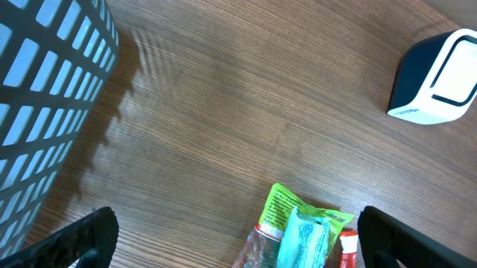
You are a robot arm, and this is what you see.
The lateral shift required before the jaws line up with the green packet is 59 mm right.
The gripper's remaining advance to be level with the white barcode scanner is 247 mm.
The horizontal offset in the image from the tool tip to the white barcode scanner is 263 mm right.
